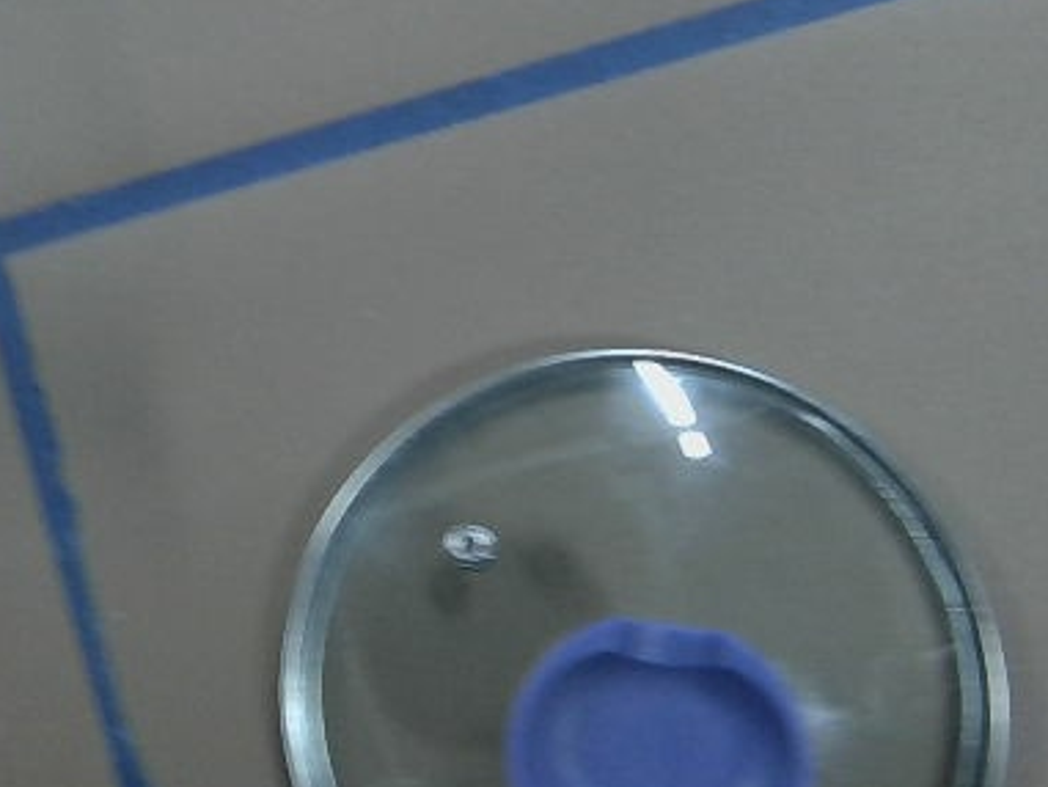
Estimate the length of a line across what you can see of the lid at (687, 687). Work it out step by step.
True size: about 17.9 cm
Edges: (281, 687), (1002, 687)
Size in pixels = 1002 - 281 = 721 px
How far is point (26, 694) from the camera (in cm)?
33.6
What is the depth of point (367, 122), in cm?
32.9
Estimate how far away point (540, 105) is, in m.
0.325
